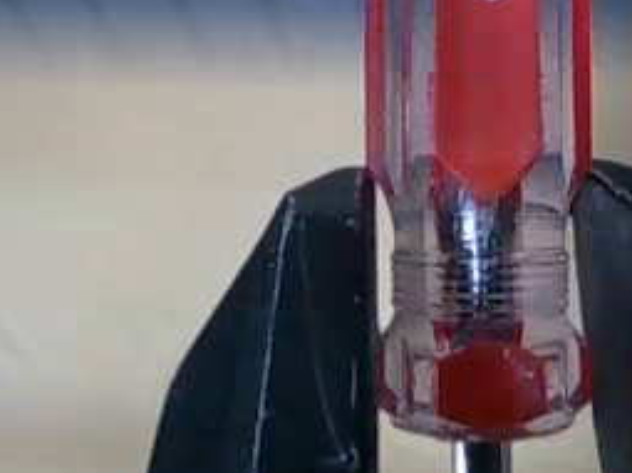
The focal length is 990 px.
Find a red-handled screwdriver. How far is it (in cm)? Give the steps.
Location: (479, 23)
Edges: (368, 125), (588, 125)
Apparent size = 588 - 368 = 220 px
True size ≈ 2.3 cm
Depth = focal length * true size / apparent size = 990 * 2.3 / 220 = 10.3 cm
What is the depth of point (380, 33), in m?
0.10
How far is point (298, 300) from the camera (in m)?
0.08
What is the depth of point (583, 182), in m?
0.10
